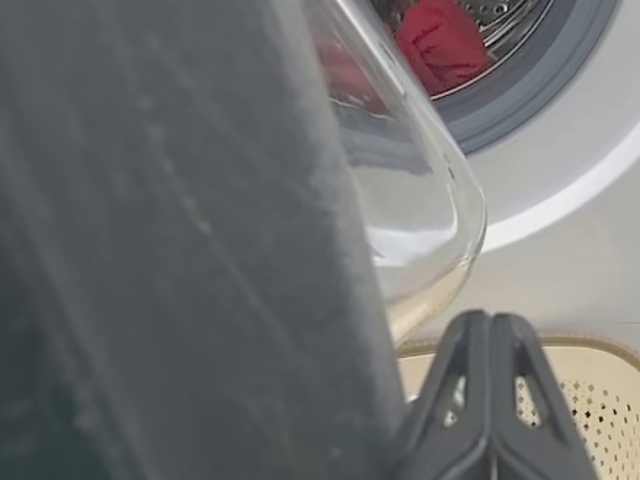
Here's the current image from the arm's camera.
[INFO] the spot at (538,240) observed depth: 505 mm.
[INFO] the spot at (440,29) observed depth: 525 mm.
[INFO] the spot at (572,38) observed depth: 430 mm.
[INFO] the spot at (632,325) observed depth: 553 mm.
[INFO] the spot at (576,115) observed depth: 465 mm.
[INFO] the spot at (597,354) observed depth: 531 mm.
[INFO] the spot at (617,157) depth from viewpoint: 470 mm.
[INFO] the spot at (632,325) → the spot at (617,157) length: 159 mm.
